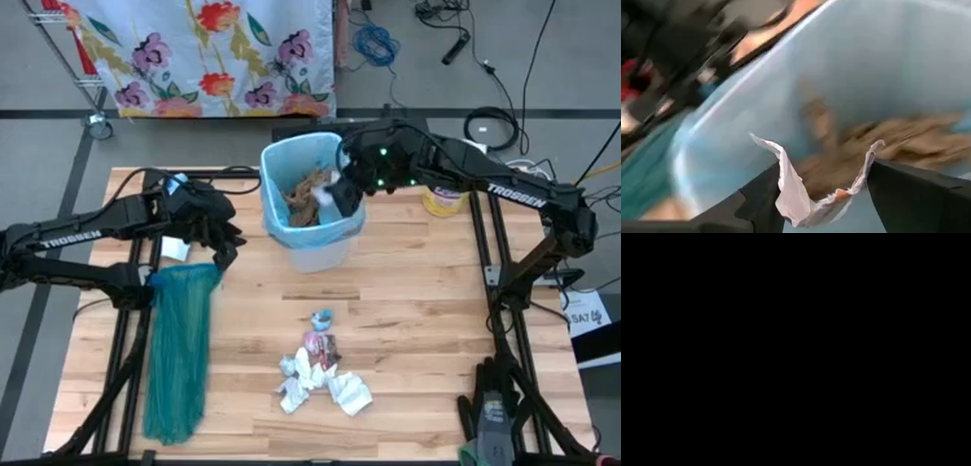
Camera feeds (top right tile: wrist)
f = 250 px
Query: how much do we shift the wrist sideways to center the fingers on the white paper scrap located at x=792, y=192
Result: Left 15mm
